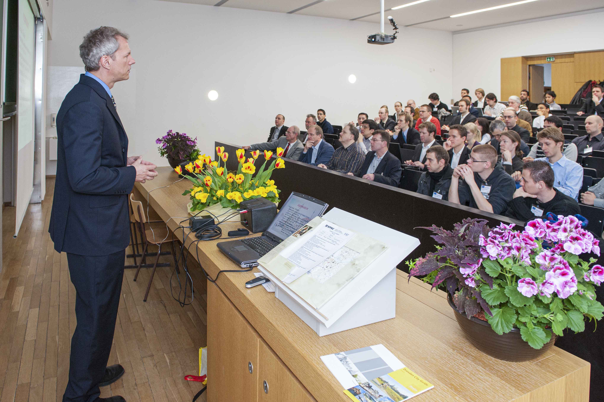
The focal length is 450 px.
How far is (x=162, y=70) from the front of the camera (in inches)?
371

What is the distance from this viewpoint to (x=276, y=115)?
1009 centimetres

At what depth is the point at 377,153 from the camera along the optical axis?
15.2 ft

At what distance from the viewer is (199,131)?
394 inches

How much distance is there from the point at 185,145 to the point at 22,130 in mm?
1929

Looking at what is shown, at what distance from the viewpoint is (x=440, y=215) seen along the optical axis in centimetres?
245

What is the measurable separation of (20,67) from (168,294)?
2.81 meters

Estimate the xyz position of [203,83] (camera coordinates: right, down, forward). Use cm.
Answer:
(-217, -259, 989)

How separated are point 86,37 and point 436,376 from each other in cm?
185

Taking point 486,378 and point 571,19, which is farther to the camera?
point 571,19

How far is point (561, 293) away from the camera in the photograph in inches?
39.4

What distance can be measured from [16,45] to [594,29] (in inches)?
473

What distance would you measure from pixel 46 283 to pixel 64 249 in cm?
207

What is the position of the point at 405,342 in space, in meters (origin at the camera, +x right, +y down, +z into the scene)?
(0.29, 0.40, 1.27)

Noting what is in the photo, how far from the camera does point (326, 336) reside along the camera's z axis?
4.21 ft

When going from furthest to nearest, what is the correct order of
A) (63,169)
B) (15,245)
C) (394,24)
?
(394,24) → (15,245) → (63,169)

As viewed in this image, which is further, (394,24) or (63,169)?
(394,24)

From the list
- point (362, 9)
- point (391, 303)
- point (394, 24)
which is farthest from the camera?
point (362, 9)

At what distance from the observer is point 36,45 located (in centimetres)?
641

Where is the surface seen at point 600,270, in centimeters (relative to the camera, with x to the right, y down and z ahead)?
(69, 16, 104)

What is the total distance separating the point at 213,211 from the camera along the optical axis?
2.62m

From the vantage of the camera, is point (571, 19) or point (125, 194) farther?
point (571, 19)

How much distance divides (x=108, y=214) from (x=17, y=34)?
3.29 metres
